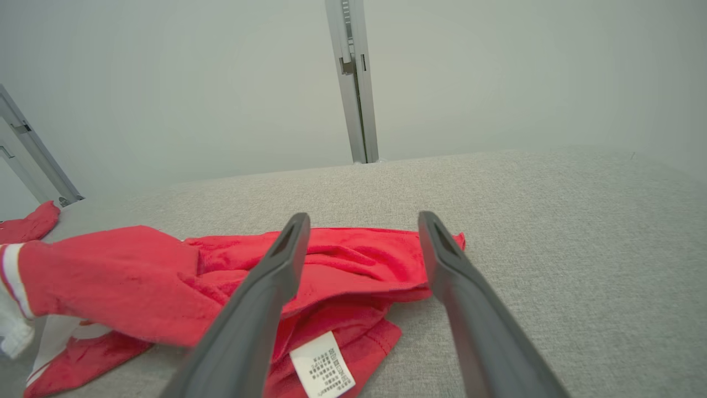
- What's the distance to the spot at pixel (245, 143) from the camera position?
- 75.8 cm
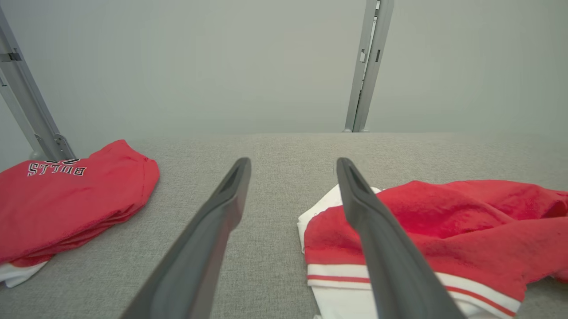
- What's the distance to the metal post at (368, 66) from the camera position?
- 66.2 cm
